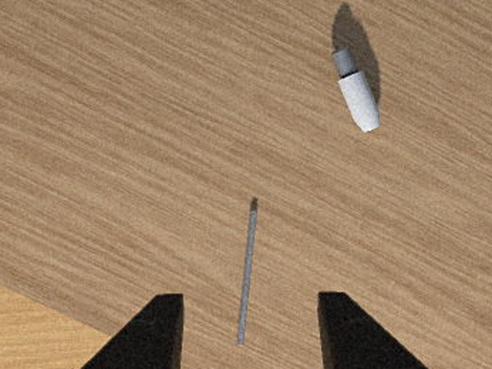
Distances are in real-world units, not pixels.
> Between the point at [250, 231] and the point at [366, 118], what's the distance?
3 inches
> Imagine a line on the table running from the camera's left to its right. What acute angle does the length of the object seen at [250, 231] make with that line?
84 deg
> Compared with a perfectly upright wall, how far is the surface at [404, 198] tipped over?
90 deg
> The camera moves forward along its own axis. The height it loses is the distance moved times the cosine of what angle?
10 deg
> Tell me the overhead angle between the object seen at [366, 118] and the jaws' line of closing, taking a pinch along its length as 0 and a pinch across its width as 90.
68 deg
